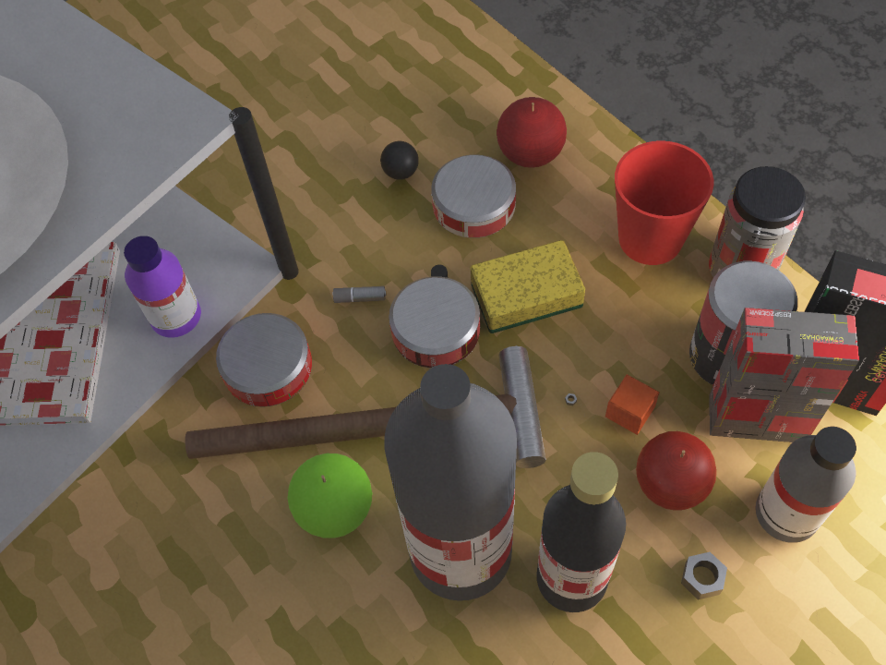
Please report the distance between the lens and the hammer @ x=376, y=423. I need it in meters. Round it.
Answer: 0.92
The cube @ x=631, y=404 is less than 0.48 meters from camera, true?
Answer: no
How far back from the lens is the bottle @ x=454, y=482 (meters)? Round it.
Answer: 0.66
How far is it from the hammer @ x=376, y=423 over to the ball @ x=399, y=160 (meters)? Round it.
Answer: 0.29
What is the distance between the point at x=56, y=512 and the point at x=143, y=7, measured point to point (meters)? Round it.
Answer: 0.63
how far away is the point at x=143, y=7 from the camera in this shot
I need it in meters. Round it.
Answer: 1.23
